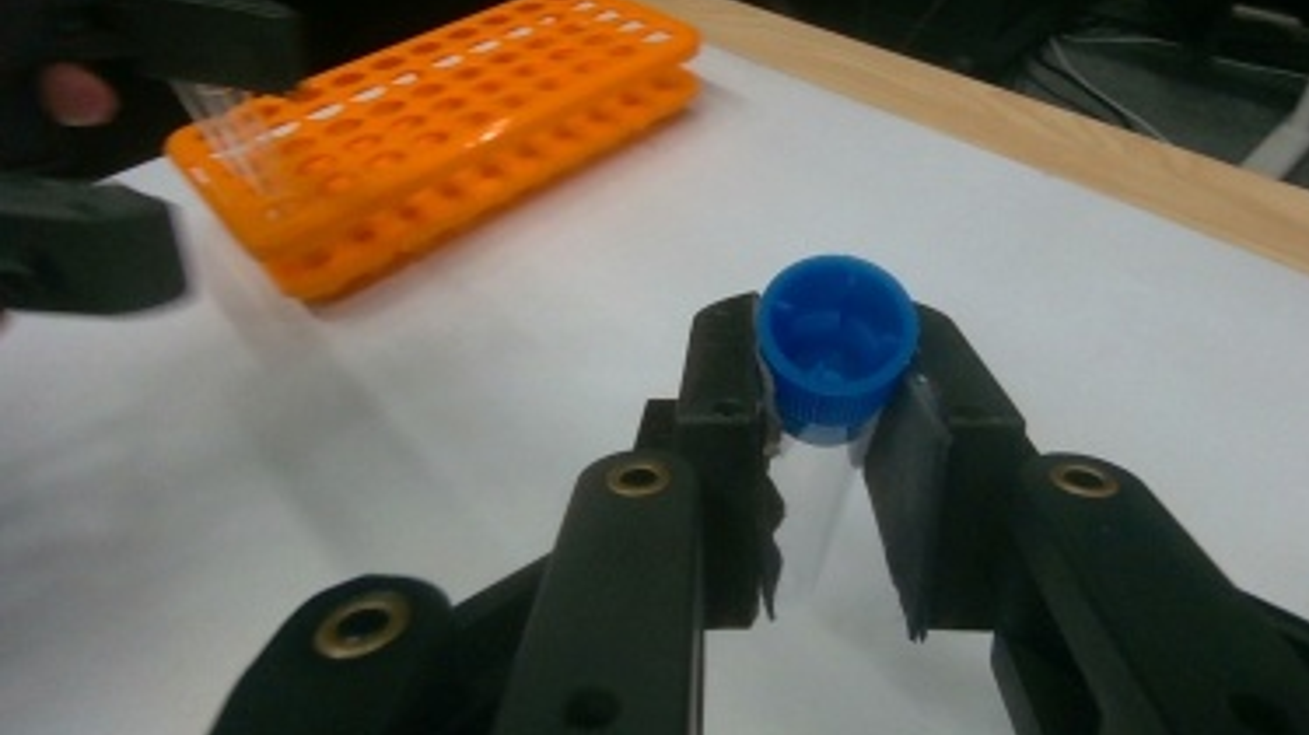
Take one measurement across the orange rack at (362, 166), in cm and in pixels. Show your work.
Physical span ≈ 23.7 cm
Edge pixels: (228, 225), (694, 34)
Apparent span = sqrt((694 - 228)^2 + (225 - 34)^2) = 504 px
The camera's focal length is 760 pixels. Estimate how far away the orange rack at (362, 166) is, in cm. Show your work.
Depth = focal length * physical span / apparent span = 760 * 23.7 / 504 = 35.7 cm
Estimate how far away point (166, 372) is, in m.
0.313
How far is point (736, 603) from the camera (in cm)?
8.1
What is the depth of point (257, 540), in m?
0.255
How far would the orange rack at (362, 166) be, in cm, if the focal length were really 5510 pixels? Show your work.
Depth = focal length * physical span / apparent span = 5510 * 23.7 / 504 = 259.1 cm
